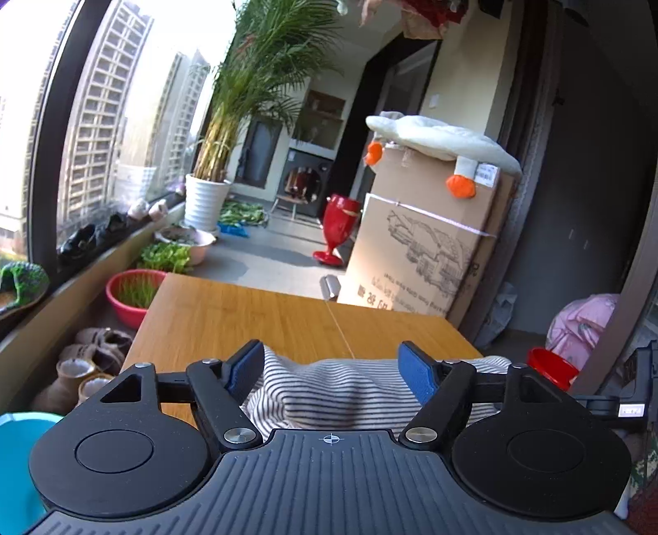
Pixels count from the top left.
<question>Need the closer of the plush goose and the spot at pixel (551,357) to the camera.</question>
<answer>the plush goose</answer>
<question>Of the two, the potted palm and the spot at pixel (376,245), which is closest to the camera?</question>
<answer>the spot at pixel (376,245)</answer>
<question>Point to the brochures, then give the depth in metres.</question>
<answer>I can't tell, because I don't see any brochures.</answer>
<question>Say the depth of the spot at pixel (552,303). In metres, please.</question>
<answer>~2.026 metres</answer>
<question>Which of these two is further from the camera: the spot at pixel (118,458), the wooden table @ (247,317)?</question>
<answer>the wooden table @ (247,317)</answer>
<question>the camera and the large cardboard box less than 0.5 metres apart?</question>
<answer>no</answer>
